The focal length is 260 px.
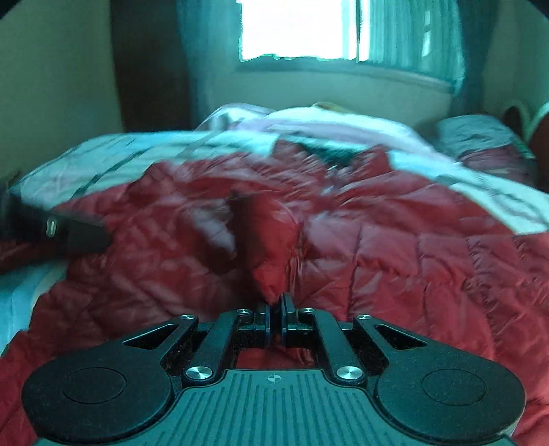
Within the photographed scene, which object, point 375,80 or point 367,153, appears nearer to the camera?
point 367,153

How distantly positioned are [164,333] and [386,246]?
17.7 centimetres

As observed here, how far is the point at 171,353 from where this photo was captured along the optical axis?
0.214 feet

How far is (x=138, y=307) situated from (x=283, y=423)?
0.485 feet

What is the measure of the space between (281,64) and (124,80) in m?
1.285

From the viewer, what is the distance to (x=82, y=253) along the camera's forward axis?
184 millimetres

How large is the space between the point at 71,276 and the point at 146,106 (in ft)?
6.480

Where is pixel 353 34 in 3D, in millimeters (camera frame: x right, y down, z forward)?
(486, -1307, 1207)

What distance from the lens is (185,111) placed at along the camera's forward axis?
158.5cm

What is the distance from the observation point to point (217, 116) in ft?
3.035

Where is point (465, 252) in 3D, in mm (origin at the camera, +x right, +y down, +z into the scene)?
(173, 13, 190)

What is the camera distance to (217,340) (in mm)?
74

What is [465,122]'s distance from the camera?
3.401 ft

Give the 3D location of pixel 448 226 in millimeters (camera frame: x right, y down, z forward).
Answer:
(172, -11, 216)

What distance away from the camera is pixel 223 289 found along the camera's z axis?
0.166m

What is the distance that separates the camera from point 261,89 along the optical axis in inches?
58.04

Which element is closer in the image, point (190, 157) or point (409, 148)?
point (190, 157)

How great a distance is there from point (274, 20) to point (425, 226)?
1.811 m

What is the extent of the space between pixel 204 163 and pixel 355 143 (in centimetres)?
35.6

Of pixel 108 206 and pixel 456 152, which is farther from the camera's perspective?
pixel 456 152

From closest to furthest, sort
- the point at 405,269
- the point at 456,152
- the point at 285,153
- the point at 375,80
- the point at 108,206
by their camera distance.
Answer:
the point at 405,269
the point at 108,206
the point at 285,153
the point at 456,152
the point at 375,80

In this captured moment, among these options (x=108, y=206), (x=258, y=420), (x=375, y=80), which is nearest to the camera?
(x=258, y=420)

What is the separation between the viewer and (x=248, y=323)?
0.098 metres
